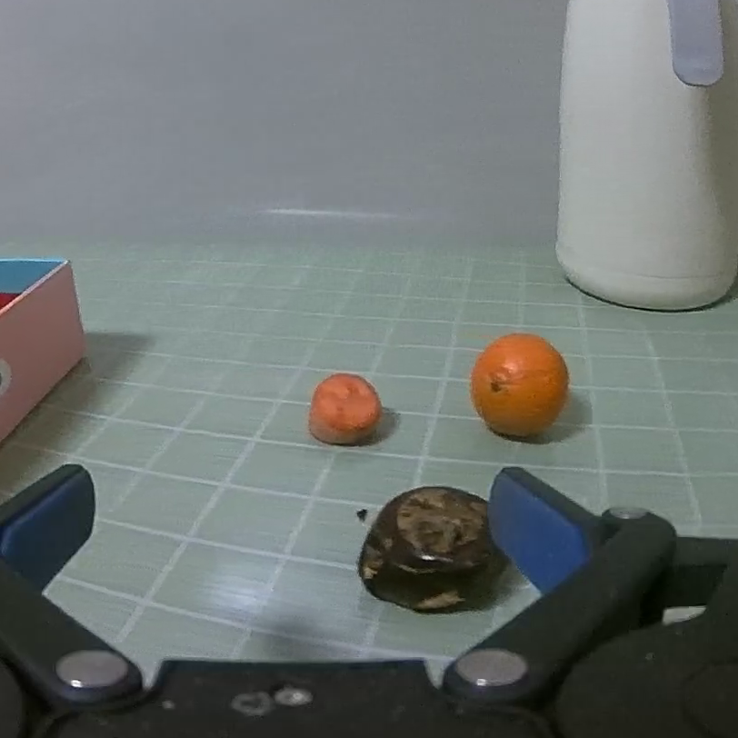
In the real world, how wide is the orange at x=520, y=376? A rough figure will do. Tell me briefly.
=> My estimate is 4 cm.
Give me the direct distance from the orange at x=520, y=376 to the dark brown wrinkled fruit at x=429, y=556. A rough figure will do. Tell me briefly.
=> Close to 10 cm.
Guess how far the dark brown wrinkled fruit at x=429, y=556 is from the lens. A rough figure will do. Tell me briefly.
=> About 18 cm.
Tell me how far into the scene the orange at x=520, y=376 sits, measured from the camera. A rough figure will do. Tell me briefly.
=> Somewhere near 26 cm.
